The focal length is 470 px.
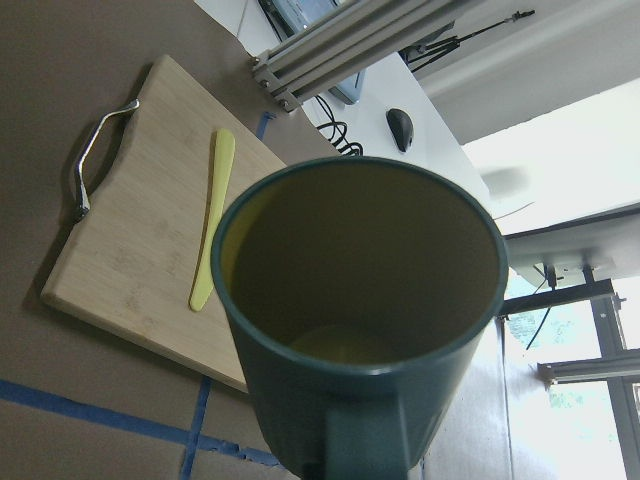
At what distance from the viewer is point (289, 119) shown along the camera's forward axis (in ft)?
1.85

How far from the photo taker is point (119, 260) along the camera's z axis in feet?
1.05

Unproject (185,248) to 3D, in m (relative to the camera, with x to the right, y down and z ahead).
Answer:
(-0.107, 0.005, 0.370)

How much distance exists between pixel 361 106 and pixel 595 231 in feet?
1.82

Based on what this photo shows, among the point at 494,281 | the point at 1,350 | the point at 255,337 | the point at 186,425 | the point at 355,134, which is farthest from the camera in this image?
the point at 355,134

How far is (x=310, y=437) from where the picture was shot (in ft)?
0.41

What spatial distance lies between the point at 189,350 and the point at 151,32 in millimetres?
284

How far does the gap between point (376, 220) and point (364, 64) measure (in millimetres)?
383

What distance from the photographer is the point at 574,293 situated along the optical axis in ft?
3.79

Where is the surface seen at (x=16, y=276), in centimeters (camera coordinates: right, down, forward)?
(-18.2, 2.0, 27.8)

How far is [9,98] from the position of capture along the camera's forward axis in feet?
0.99

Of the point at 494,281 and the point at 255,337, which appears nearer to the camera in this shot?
the point at 255,337

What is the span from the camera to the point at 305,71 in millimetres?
509

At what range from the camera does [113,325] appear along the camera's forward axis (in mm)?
307

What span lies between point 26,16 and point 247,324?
13.22 inches

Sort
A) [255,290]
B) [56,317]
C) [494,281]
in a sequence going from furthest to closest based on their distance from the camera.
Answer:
[56,317], [255,290], [494,281]

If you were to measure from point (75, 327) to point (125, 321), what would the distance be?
3.0 cm

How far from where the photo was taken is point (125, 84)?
0.38m

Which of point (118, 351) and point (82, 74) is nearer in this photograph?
point (118, 351)

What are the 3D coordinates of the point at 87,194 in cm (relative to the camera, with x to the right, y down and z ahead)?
(-16.3, -3.4, 32.5)

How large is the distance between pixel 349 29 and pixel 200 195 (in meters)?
0.22

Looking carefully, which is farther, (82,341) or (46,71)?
(46,71)

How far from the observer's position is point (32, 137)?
0.31 meters
